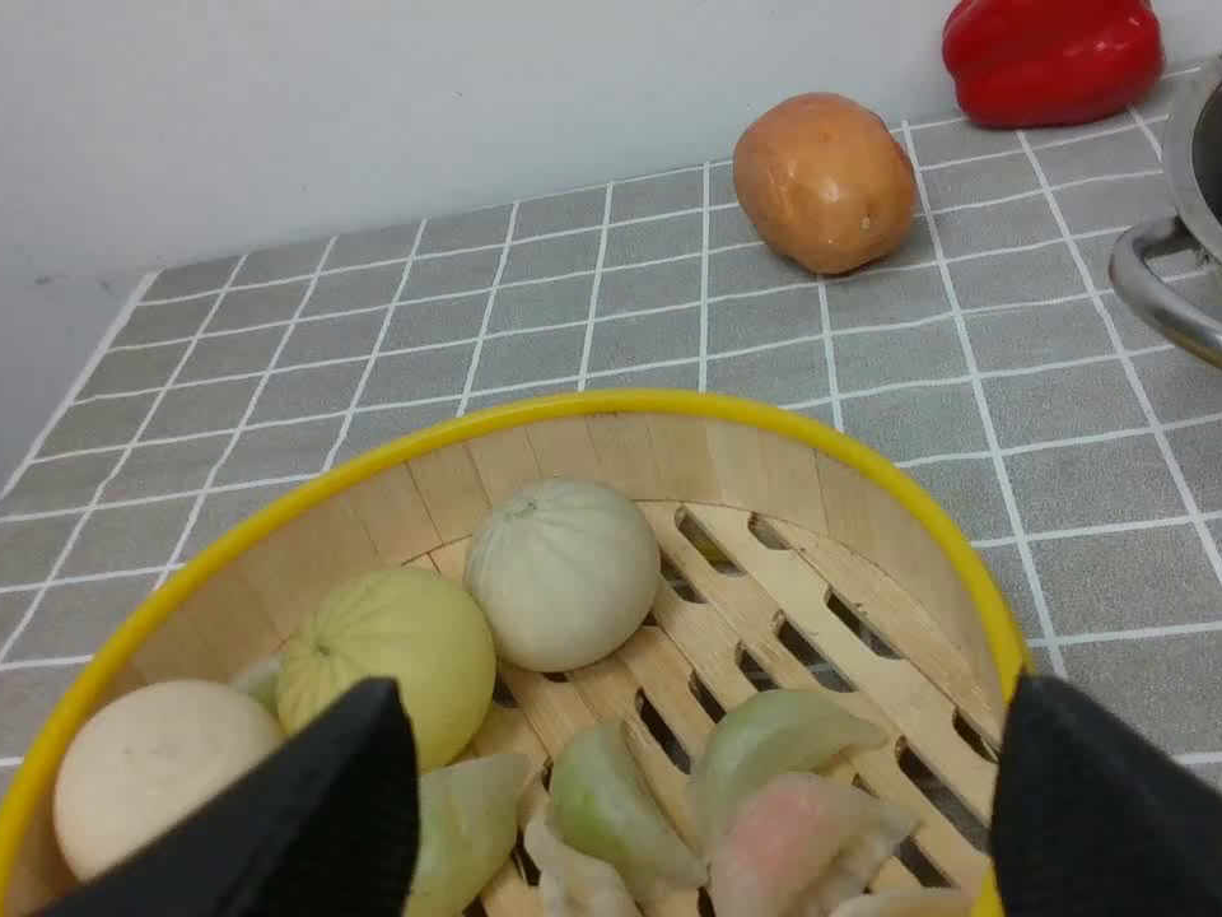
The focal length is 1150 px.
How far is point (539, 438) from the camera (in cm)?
33.5
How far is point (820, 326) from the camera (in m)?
0.43
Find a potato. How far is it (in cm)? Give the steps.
Location: (825, 186)
Edge pixels: (773, 108), (877, 258)
Apparent span = √((877 − 773)² + (258 − 108)²) = 183 px
Actual span ≈ 7.3 cm
Depth = focal length × actual span / apparent span = 1150 × 7.3 / 183 = 45.9 cm
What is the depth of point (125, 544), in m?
0.42
